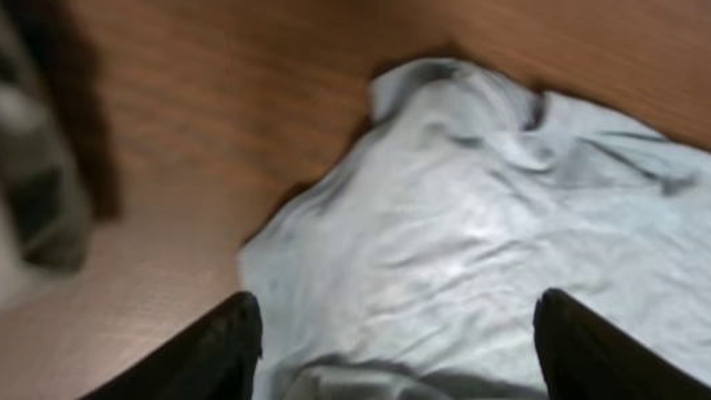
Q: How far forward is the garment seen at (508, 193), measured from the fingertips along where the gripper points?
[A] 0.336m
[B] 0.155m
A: B
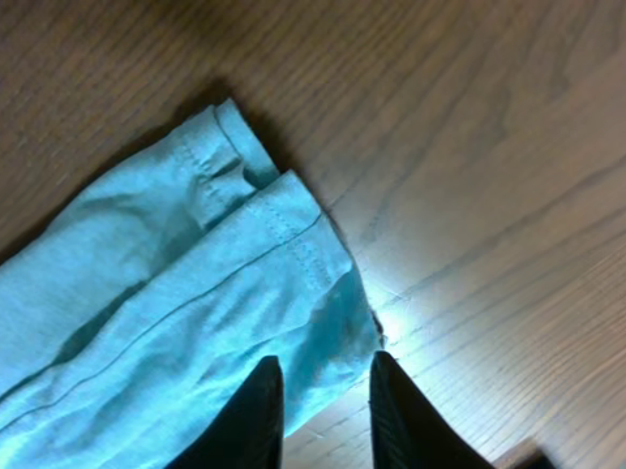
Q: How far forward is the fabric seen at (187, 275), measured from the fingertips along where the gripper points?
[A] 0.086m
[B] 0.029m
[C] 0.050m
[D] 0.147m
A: A
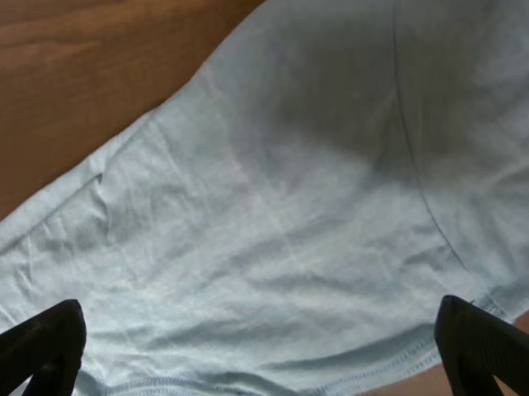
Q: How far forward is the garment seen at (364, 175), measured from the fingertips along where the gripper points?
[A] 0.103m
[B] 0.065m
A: A
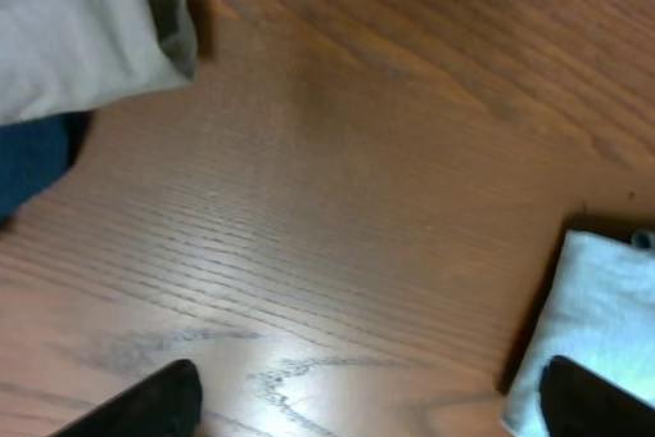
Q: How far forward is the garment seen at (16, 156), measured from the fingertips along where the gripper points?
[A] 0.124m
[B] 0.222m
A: A
